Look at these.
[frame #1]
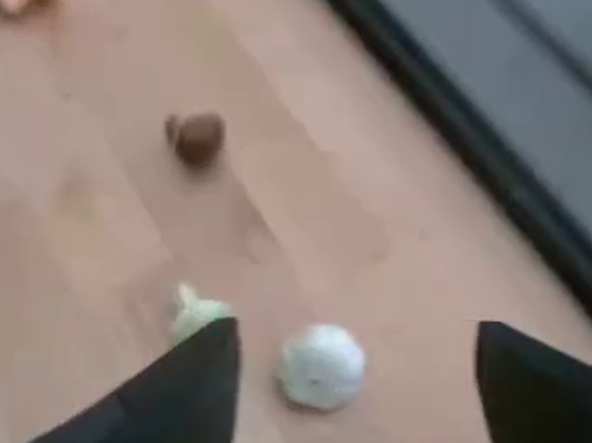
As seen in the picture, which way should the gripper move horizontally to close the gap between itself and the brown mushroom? left
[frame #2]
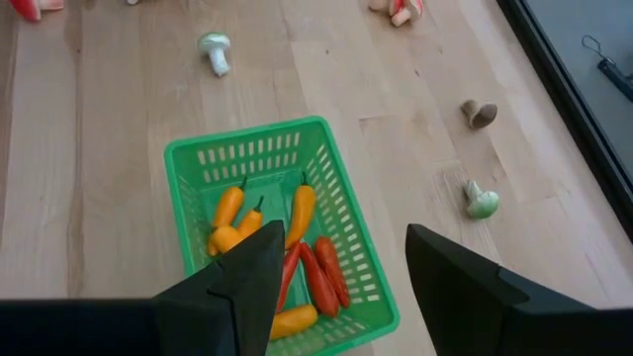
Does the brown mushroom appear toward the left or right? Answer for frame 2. right
